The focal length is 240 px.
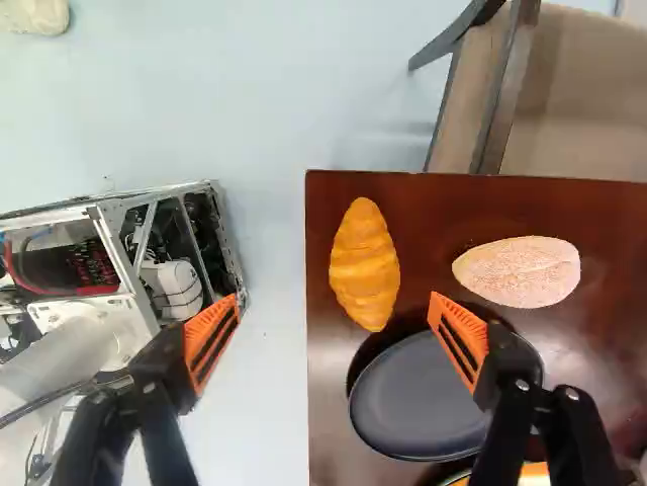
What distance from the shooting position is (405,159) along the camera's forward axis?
0.92m

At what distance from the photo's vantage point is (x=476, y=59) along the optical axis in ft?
1.39

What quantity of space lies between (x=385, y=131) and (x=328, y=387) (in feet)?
2.84

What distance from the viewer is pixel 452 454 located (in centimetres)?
35.6

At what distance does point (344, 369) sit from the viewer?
1.020 feet

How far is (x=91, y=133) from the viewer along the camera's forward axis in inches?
34.85

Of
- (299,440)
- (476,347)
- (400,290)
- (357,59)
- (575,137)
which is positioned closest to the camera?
(476,347)

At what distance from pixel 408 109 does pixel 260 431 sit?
191.5 cm

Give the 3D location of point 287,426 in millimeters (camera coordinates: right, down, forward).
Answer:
(-287, 1093, 1499)

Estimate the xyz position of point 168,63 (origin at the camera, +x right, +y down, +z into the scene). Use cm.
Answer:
(-57.2, -65.2, 81.6)

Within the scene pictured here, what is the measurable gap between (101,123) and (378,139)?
3.397ft

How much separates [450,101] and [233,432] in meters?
1.98

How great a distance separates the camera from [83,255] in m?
0.69

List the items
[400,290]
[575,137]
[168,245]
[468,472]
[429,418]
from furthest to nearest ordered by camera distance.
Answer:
[168,245] → [575,137] → [468,472] → [429,418] → [400,290]

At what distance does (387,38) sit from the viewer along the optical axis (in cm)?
79.4

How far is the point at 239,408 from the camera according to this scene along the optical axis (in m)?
1.43

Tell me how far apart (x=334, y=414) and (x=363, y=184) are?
1.039 feet

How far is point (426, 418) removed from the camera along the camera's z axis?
1.123 feet

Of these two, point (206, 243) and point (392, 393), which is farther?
point (206, 243)

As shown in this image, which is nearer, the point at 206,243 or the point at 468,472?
the point at 468,472

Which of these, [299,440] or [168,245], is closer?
[168,245]

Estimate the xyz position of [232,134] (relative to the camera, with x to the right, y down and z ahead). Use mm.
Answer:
(-379, -440, 899)

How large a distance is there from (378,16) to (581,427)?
1.08 m
